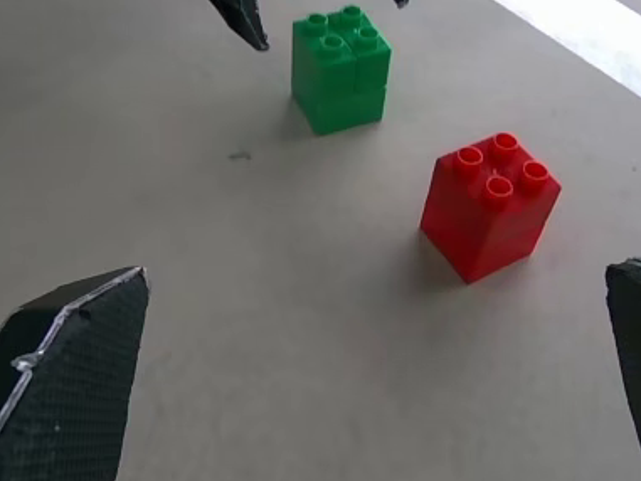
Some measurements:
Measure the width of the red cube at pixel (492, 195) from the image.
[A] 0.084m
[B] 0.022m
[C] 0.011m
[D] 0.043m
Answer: D
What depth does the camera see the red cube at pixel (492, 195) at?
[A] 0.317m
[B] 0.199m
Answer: B
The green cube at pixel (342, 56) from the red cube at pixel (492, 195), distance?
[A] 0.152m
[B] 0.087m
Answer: B
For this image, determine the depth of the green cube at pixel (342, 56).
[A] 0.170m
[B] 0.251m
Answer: B
